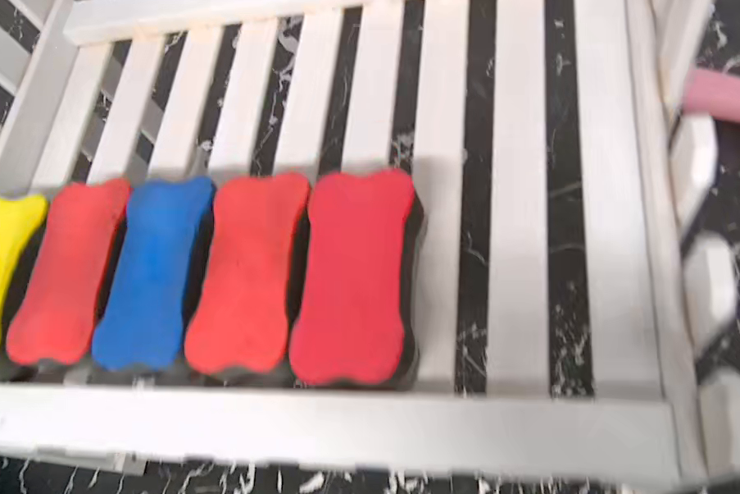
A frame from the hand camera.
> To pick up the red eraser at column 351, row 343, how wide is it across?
3.6 cm
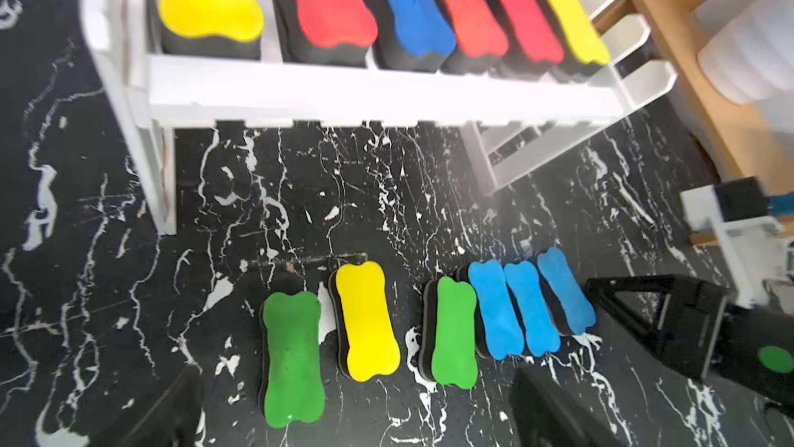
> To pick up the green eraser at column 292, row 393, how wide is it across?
3.4 cm
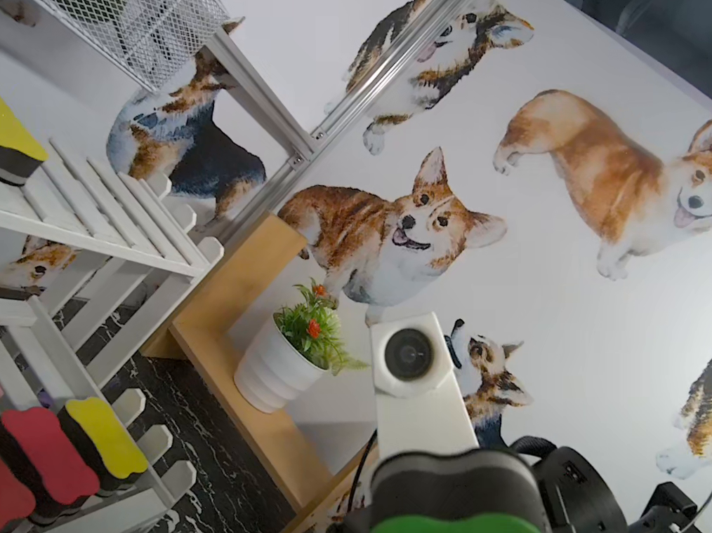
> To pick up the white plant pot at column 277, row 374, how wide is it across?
10.5 cm
